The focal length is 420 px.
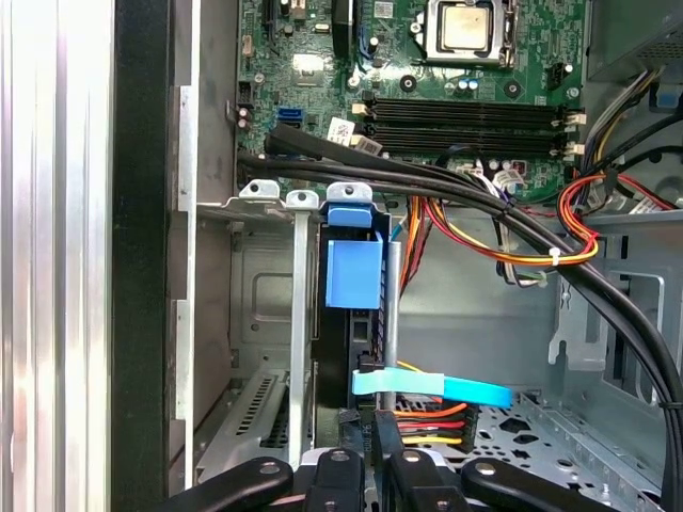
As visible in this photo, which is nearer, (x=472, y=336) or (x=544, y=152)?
(x=544, y=152)

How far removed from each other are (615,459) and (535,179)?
7.29 inches

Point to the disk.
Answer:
(344, 321)

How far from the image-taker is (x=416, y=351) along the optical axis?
0.325 metres

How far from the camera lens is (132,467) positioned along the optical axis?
0.485ft

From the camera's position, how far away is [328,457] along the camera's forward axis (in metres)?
0.116

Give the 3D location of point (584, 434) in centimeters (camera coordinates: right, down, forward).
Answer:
(15.8, 11.3, 27.1)

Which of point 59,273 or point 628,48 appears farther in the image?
point 59,273

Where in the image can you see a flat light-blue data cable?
(432, 387)

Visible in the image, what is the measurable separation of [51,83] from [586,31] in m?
0.395

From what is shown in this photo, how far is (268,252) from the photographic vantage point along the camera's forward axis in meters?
0.316

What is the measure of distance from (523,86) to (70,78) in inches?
13.04

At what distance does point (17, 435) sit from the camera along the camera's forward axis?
0.323m

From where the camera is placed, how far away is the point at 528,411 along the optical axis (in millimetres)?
298

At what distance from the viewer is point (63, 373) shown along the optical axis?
32.1 cm

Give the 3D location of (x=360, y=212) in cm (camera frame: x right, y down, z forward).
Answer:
(0.7, -1.8, 16.0)

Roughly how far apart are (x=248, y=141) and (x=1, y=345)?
0.247 metres

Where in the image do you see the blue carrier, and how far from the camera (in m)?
(352, 272), 0.163 m

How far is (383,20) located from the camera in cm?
29.8
